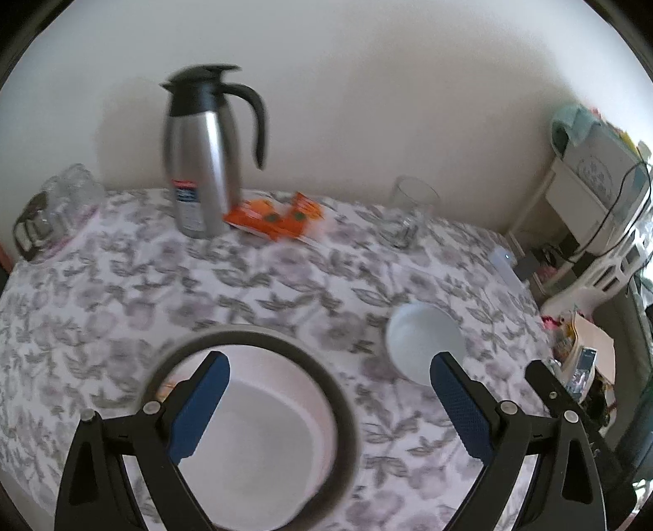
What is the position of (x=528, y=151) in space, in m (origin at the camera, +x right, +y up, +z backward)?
(0.488, 0.291, -0.432)

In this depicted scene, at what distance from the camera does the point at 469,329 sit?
37.1 cm

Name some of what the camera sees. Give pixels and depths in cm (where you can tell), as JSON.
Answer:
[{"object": "steel thermos jug", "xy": [204, 163], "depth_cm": 30.8}, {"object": "white bowl", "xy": [253, 451], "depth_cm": 20.3}, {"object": "drinking glass", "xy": [409, 212]}, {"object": "orange snack packet", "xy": [275, 217], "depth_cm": 40.7}, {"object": "round metal basin", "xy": [324, 371], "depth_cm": 24.1}]

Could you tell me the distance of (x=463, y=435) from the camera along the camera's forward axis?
2.72 inches

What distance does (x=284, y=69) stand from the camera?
34.7 cm

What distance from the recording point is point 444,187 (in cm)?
53.6

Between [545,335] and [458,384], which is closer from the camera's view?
[458,384]

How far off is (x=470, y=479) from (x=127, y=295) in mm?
572

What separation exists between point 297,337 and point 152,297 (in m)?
0.227

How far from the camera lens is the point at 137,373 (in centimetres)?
24.1

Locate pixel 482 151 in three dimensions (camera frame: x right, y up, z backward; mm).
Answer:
(347, 264, -456)

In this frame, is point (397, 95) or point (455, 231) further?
point (455, 231)

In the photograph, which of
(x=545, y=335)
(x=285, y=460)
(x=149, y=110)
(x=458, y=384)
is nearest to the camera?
(x=458, y=384)

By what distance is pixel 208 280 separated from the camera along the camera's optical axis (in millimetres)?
350

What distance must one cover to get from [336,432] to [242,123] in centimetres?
50.9

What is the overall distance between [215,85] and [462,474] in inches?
24.00

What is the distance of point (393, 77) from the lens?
1.179 ft

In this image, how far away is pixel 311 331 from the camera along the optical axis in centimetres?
33.0
